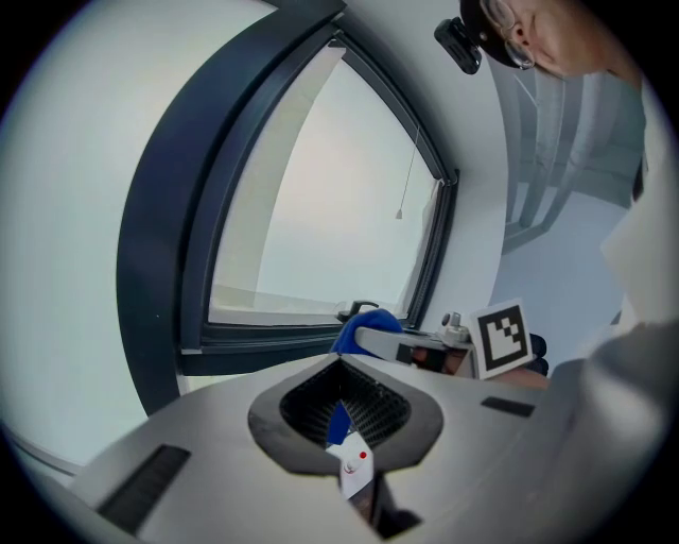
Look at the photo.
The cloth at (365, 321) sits 19.6 cm from the camera.
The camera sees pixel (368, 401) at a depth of 7.3 cm.
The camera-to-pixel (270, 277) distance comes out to 32.6 cm.
